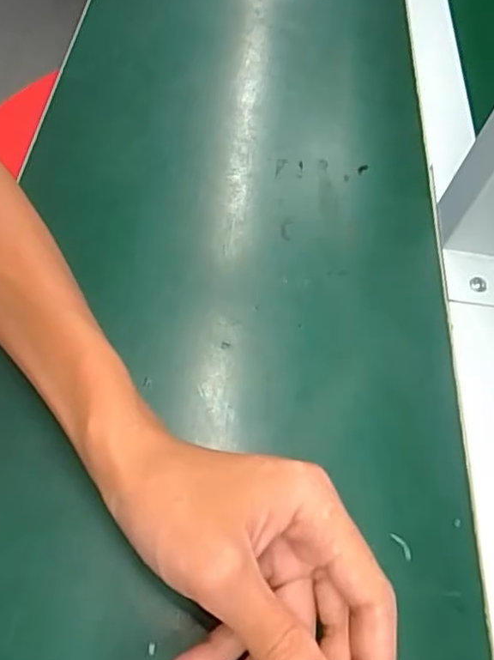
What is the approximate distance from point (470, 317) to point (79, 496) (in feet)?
0.847

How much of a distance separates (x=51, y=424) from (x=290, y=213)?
21.2 cm

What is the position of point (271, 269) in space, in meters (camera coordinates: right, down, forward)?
(0.016, -0.042, 0.385)

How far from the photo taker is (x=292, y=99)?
1.524 feet

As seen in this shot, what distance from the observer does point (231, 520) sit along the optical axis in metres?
0.238

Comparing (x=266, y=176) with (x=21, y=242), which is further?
(x=266, y=176)

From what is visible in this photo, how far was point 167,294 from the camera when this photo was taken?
1.211 ft

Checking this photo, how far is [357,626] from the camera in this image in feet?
0.799

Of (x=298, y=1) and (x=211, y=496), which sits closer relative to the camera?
(x=211, y=496)

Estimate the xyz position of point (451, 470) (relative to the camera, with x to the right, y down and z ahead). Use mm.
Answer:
(110, 75, 338)

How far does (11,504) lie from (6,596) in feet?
0.137

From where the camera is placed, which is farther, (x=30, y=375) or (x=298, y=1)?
(x=298, y=1)

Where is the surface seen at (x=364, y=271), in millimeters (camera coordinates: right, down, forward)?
(78, -41, 395)

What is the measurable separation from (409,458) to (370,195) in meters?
0.186

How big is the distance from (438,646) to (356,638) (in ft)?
0.258

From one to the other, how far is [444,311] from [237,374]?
14.2 cm

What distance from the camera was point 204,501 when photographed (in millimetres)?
240

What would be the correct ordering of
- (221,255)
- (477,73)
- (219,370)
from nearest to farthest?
1. (219,370)
2. (221,255)
3. (477,73)

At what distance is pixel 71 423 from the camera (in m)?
0.278

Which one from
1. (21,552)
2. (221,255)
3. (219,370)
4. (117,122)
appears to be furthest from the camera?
(117,122)

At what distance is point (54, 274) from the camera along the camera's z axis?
0.305 metres

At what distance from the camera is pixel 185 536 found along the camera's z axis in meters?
0.229

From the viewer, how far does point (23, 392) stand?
0.320m
